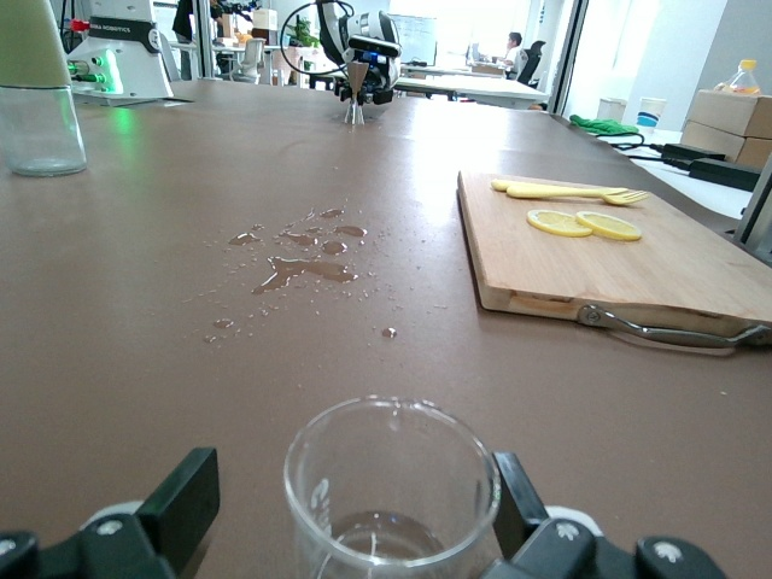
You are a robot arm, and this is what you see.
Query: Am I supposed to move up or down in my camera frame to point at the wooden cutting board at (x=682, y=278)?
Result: Up.
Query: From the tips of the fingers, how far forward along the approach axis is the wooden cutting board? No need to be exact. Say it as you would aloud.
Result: Seventeen centimetres.
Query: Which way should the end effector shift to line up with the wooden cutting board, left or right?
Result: Right.
